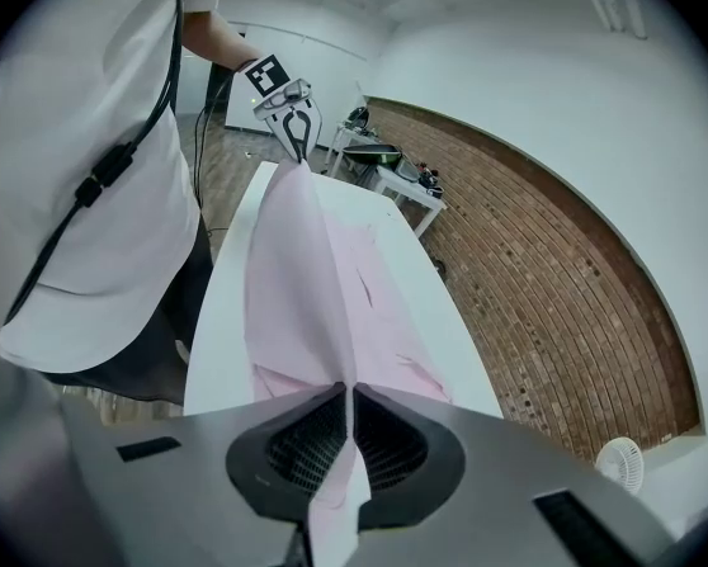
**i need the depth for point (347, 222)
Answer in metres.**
about 0.545 m

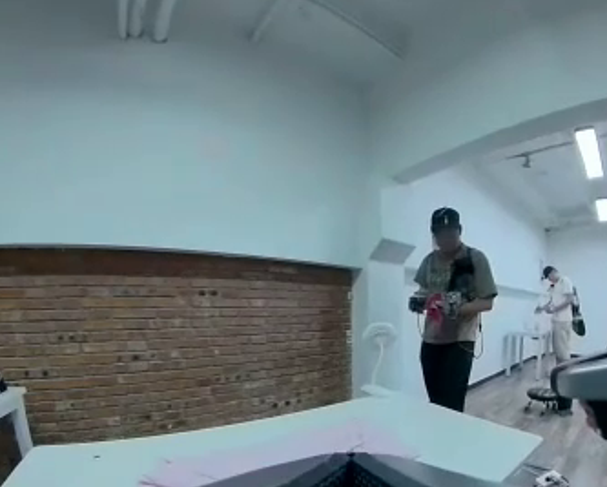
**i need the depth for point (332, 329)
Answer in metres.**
about 2.001 m

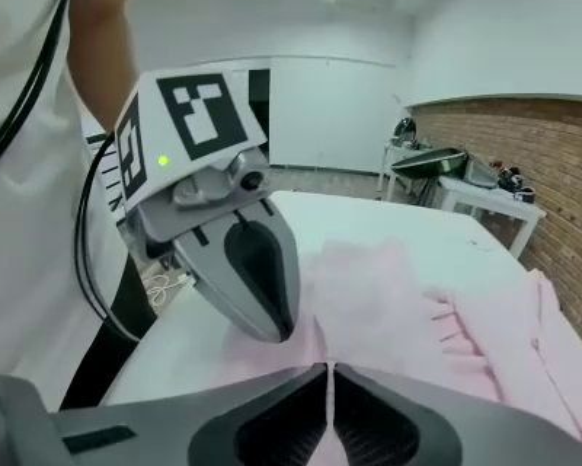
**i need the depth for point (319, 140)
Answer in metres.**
about 4.147 m

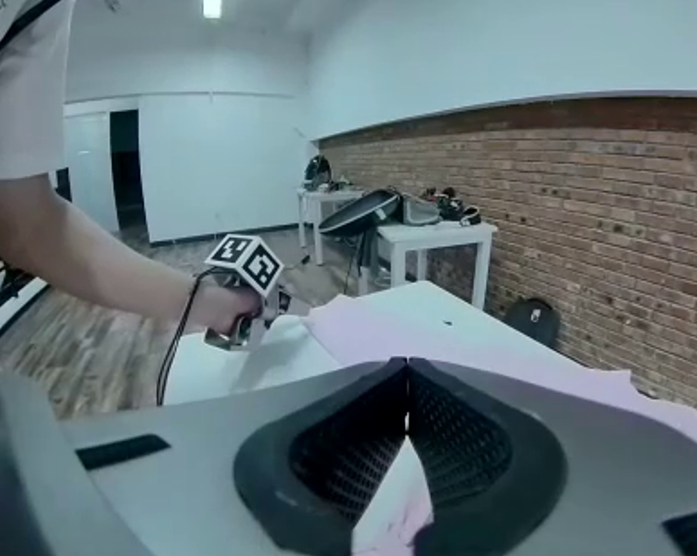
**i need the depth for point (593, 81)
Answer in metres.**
about 0.616 m

